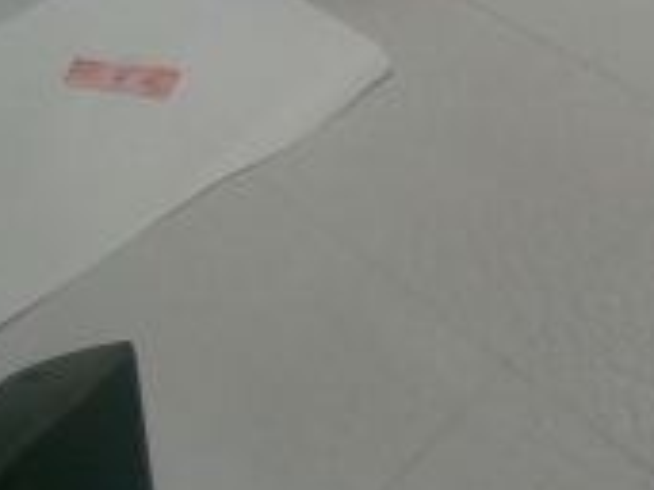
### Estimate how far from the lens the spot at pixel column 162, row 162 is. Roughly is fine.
0.25 metres

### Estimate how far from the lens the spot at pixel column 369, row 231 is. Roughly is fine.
0.22 metres

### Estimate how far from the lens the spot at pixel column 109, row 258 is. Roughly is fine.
0.23 metres

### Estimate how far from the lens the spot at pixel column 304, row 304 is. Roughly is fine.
0.21 metres

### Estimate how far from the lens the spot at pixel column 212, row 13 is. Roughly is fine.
0.28 metres

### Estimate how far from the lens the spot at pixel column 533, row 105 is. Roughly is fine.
0.24 metres

